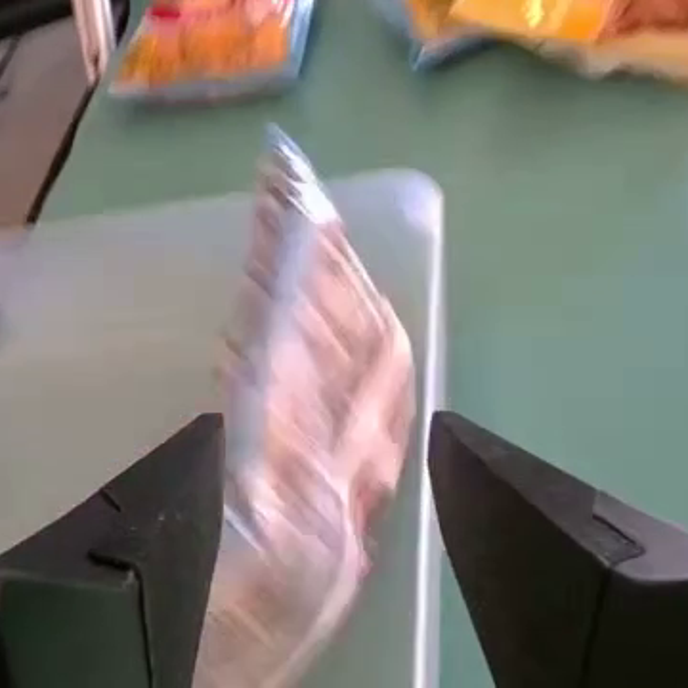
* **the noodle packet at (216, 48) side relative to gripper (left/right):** left
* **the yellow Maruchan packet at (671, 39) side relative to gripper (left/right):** right
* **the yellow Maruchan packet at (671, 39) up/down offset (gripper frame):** up: 8.3 centimetres
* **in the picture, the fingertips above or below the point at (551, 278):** below
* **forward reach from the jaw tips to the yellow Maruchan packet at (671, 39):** 18.8 centimetres
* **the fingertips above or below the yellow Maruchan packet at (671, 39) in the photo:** below
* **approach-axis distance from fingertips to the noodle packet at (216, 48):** 30.8 centimetres
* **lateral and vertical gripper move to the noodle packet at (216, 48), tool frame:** left: 5.0 centimetres / up: 8.8 centimetres
